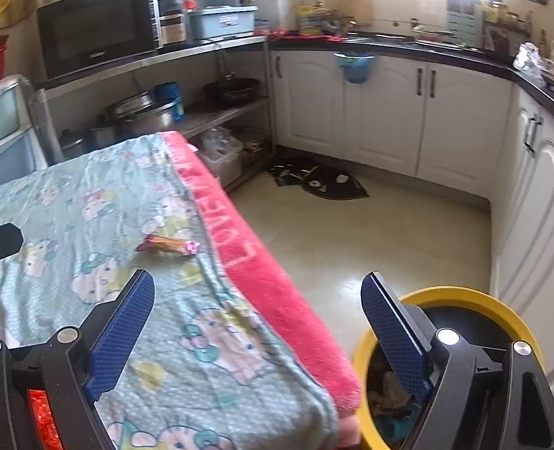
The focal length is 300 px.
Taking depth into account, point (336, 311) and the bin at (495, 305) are 677 millimeters apart.
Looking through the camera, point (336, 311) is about 968 millimeters away.
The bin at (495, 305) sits 323 millimeters from the camera.
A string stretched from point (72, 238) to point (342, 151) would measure 1414 millimeters.
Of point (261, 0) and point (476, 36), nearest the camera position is point (476, 36).
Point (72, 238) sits 411 millimeters from the camera.
